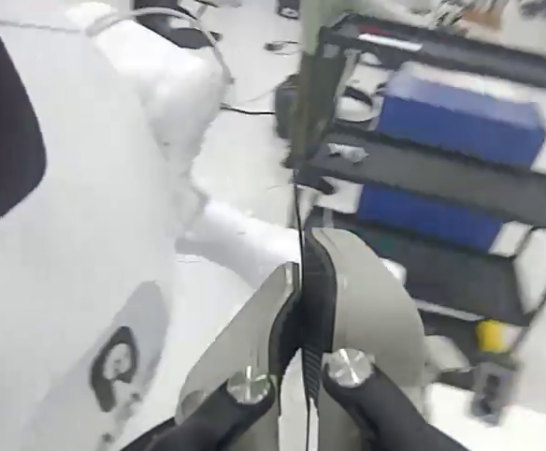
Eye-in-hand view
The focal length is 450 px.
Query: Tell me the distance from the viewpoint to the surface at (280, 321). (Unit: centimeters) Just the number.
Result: 10.1
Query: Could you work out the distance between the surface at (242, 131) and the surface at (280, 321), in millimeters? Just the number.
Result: 3305
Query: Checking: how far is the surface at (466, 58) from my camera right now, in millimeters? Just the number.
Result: 1144
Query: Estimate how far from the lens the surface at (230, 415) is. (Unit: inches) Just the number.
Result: 3.1
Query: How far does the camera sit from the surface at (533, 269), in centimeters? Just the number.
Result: 228.5
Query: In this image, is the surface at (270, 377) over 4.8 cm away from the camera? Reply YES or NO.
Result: YES
